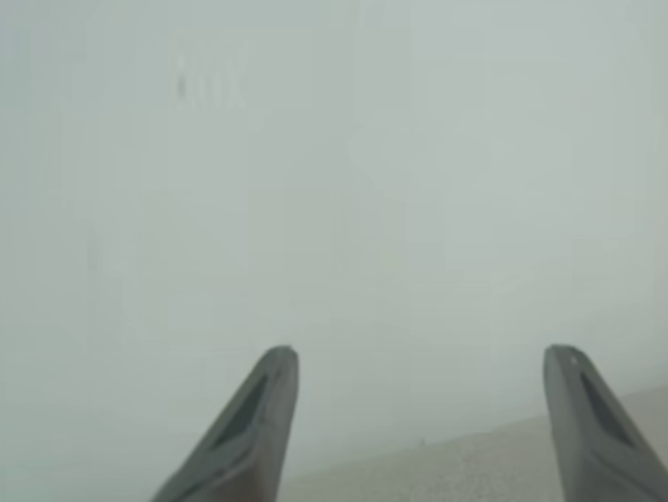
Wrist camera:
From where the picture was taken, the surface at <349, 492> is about 37.0cm away.
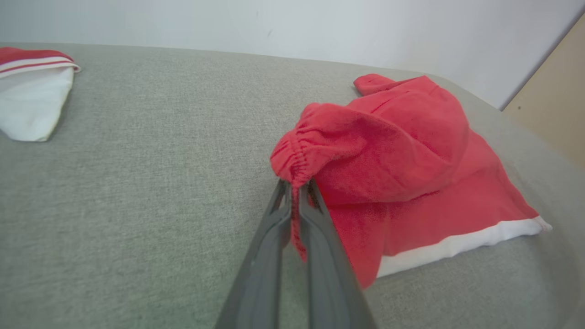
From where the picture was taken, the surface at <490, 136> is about 34.0cm away.
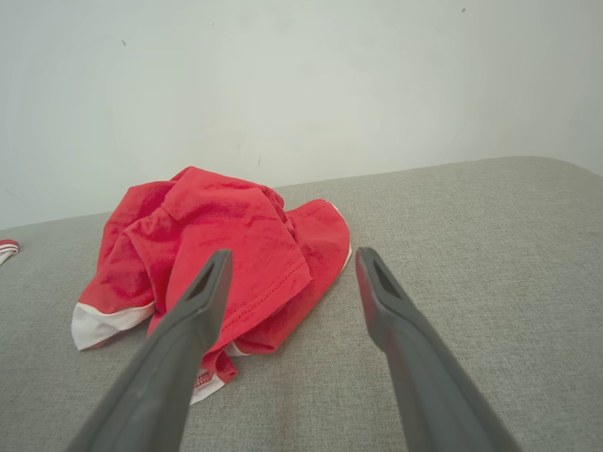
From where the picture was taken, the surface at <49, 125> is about 63.2cm away.
